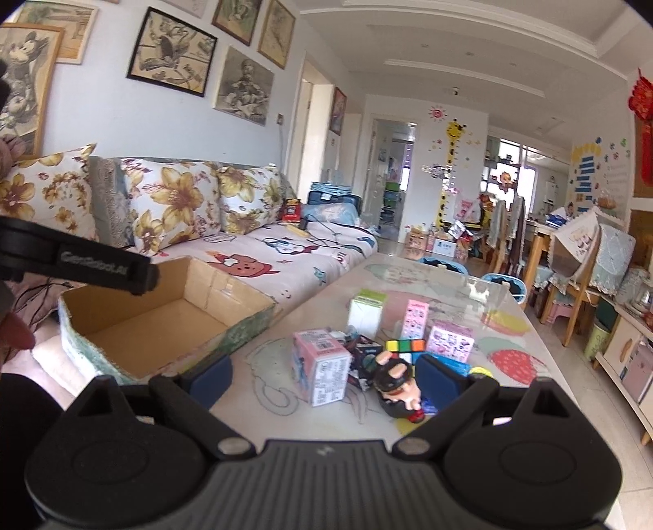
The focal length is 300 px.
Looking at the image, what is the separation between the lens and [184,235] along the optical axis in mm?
1059

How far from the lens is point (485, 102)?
2903mm

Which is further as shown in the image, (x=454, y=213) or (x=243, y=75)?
(x=454, y=213)

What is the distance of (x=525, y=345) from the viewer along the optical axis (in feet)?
1.745

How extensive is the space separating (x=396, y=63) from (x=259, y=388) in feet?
11.150

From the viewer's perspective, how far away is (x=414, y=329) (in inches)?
17.01

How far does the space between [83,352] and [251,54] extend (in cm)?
189.2

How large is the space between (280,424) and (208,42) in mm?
1685

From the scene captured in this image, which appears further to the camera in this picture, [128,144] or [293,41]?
[293,41]

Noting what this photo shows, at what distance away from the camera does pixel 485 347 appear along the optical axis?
0.512 metres

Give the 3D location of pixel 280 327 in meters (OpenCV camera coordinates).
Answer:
(-0.072, 0.067, 0.487)

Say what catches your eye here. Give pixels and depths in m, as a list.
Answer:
- dark-haired figurine [398, 387]: 0.279 m
- empty cardboard box [163, 318]: 0.460 m
- green-topped carton [365, 312]: 0.433 m
- tall pink box [416, 320]: 0.438 m
- pink carton [325, 373]: 0.307 m

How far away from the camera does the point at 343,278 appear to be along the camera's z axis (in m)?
0.793

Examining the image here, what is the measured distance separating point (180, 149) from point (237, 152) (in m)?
0.469

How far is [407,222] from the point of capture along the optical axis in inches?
161.04

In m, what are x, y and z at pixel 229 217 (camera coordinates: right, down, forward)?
(-0.446, -0.322, 1.362)

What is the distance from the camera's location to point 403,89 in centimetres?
326.0
